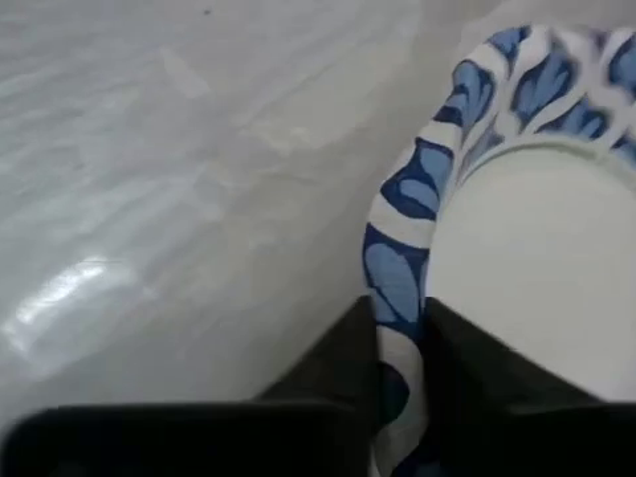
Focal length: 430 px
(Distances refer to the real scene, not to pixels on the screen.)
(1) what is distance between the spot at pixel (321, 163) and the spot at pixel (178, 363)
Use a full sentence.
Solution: The estimated distance from the spot at pixel (178, 363) to the spot at pixel (321, 163) is 7.7 centimeters.
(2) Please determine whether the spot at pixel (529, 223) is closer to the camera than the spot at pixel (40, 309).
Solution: No.
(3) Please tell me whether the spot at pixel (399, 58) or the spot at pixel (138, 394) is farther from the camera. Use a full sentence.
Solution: Comparing the spot at pixel (399, 58) with the spot at pixel (138, 394), the object at greater depth is the spot at pixel (399, 58).
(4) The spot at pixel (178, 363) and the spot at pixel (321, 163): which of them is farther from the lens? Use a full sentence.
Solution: Given the spot at pixel (178, 363) and the spot at pixel (321, 163), the farther one from the lens is the spot at pixel (321, 163).
